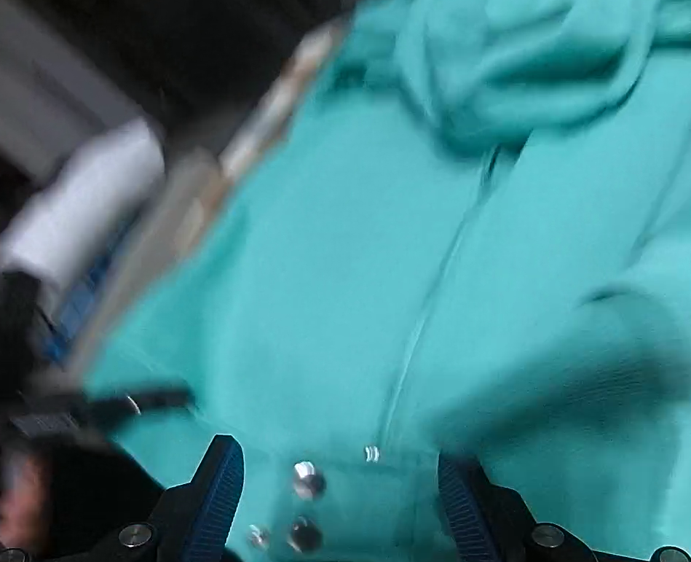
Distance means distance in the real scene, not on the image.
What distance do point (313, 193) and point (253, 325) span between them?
11.0 cm

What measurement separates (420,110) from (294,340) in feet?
0.66

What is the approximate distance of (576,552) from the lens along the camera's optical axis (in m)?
0.07

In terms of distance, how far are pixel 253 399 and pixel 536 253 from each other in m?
0.16

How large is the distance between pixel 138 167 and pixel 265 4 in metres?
1.83

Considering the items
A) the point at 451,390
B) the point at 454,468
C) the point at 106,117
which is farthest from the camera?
the point at 106,117

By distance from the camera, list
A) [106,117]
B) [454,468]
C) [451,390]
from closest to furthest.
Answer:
[454,468], [451,390], [106,117]

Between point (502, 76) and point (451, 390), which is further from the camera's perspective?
point (502, 76)

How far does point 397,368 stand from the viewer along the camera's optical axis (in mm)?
201

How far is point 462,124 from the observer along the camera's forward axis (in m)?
0.27

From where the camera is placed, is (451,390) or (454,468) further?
(451,390)

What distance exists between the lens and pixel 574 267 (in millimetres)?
188

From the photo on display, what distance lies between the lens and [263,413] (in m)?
0.22

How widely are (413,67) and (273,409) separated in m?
0.26

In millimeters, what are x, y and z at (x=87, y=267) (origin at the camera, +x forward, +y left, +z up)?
(474, 307, 23)

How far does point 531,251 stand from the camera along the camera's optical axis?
0.20 m

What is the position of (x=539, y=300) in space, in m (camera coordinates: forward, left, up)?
(0.189, -0.087, -0.007)

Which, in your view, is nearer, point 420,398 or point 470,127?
point 420,398

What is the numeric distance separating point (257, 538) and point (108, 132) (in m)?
3.79

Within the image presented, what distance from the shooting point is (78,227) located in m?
0.45

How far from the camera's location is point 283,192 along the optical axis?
0.33 m

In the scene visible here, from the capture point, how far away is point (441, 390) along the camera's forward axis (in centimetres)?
18.5

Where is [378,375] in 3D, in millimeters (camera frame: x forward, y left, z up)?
(204, -16, -43)
